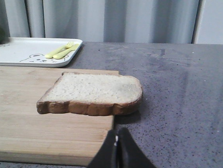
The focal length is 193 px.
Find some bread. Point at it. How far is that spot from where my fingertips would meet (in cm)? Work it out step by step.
Where the fingertips would meet: at (121, 143), depth ≈ 11.7 cm
Bread: at (94, 92), depth ≈ 28.0 cm
Forward = object depth − fingertip depth = 28.0 − 11.7 = 16.3 cm
Right of the fingertips ≈ -3.5 cm
Down from the fingertips ≈ -2.8 cm
Distance = √(forward² + right² + down²) = √(16.3² + (-3.5)² + (-2.8)²) = 16.9 cm
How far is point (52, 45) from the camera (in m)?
0.64
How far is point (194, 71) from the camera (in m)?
0.46
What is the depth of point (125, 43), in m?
0.72
